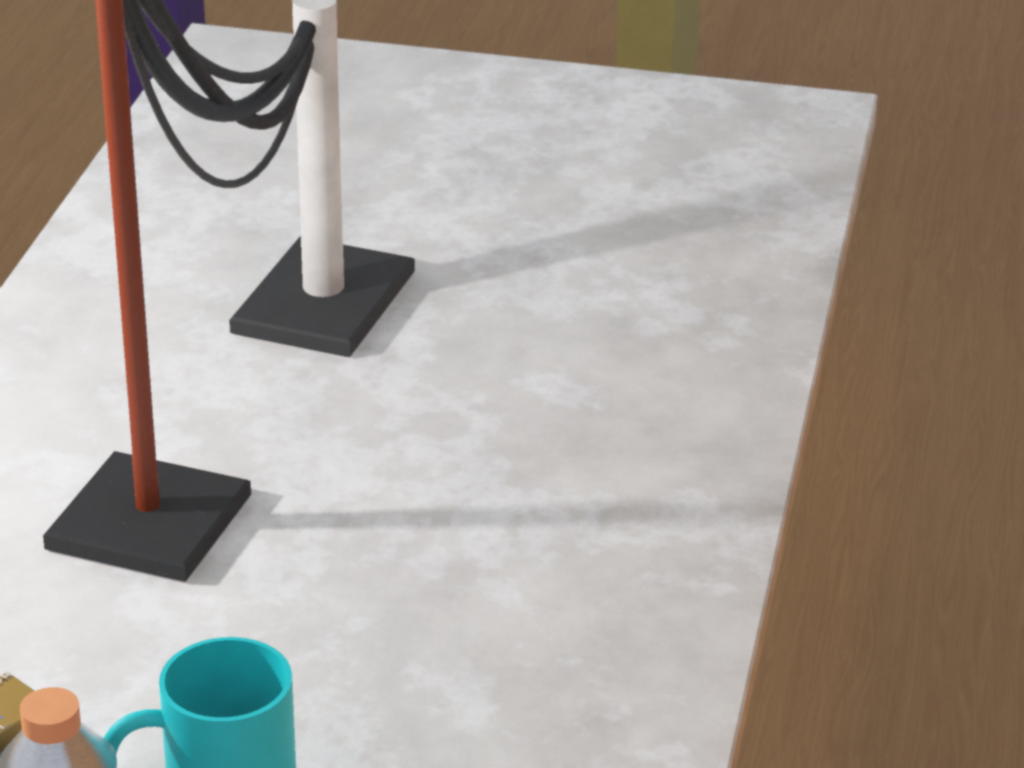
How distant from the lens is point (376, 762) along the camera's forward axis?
5.088 feet

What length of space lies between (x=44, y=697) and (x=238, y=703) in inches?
5.61

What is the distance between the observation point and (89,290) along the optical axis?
1.984 metres

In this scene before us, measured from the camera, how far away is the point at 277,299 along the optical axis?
6.389 feet

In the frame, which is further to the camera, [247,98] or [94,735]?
[247,98]

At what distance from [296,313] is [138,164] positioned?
28.5cm

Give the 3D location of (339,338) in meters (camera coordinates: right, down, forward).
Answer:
(-0.121, -0.032, 1.905)

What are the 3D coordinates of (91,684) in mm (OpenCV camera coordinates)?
(-249, 178, 1607)

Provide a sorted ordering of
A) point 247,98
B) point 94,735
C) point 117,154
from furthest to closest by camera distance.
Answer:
1. point 247,98
2. point 117,154
3. point 94,735

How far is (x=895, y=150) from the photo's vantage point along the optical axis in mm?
3989

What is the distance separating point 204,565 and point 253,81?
0.315 metres

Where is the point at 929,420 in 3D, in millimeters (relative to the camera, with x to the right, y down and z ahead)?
(522, 46, 3390)

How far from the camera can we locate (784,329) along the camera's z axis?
194.9 cm

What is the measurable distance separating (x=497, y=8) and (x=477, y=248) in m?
2.395

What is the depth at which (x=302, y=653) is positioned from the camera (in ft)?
5.358

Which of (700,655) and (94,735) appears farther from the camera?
(700,655)

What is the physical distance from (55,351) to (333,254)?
0.682ft

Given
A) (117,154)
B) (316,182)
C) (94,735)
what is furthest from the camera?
(316,182)

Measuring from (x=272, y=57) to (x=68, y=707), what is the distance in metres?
1.024

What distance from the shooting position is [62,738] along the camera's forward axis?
4.531 ft

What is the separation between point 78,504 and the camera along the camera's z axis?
1.734 meters

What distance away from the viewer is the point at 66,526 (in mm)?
1714
